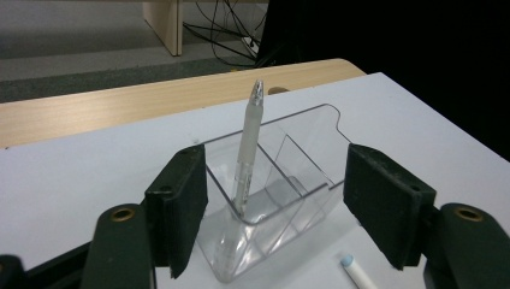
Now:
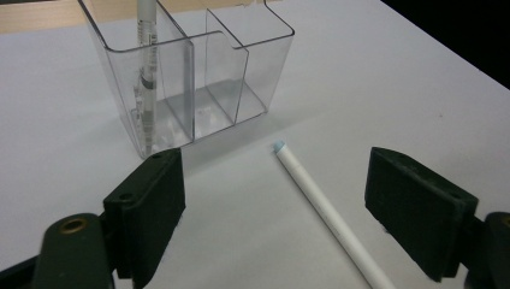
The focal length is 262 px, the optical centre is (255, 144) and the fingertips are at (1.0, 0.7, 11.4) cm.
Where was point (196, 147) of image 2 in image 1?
[269, 263]
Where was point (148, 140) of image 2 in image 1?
[228, 266]
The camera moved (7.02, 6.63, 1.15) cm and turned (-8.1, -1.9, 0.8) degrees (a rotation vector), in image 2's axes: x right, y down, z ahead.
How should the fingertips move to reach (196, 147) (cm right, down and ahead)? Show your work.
Same point in image 1: (269, 263)
Lens distortion: small
With the camera's turn undone = (269, 263) rotated by (8.1, 1.9, -0.8) degrees = (278, 221)
Parallax in x = 278 - 196 = 82 px
Pixels from centre = 278 - 255 = 23 px
Depth = (focal length * move right - pixels from centre * move ahead) / parallax = (262 * 7.02 - 23 * 1.15) / 82 = (1839.24 - 26.45) / 82 = 1812.79 / 82 = 22.1 cm
Right of the camera = (x - centre x) * depth / focal length = (196 - 255) * 22.1 / 262 = -5.0 cm
Down from the camera = (y - centre y) * depth / focal length = (147 - 144) * 22.1 / 262 = 0.3 cm
From the fingertips = (right, down, depth) - fingertips = (-5.0, 0.3, 22.1) - (1.0, 0.7, 11.4) = (-6.0, -0.4, 10.7) cm
Between the fingers? no
